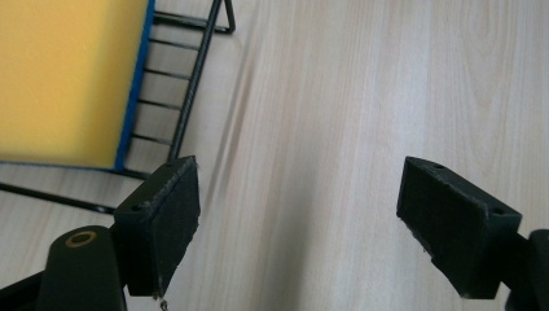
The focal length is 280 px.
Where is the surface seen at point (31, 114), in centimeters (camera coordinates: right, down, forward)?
(-9.1, -1.5, 10.4)

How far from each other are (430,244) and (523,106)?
160mm

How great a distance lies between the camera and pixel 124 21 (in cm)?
12.3

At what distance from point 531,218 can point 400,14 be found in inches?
5.95

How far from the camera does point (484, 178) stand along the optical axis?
0.169 metres

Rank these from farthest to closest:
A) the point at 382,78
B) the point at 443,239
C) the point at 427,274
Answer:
the point at 382,78 → the point at 427,274 → the point at 443,239

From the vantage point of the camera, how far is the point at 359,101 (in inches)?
7.05

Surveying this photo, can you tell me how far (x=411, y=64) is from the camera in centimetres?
18.5

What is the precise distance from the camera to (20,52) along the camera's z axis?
0.353ft

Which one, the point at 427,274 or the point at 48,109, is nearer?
the point at 48,109

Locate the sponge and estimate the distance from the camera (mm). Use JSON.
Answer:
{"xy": [64, 78], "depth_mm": 107}

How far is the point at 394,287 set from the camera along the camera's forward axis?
0.156 meters

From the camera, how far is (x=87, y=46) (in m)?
0.111

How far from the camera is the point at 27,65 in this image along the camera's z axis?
10.7 centimetres

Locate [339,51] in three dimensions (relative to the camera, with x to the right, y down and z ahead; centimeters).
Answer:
(4.3, -7.0, 18.7)

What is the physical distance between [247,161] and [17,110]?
0.106m

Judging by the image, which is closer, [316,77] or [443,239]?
[443,239]

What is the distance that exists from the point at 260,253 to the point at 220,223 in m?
0.029
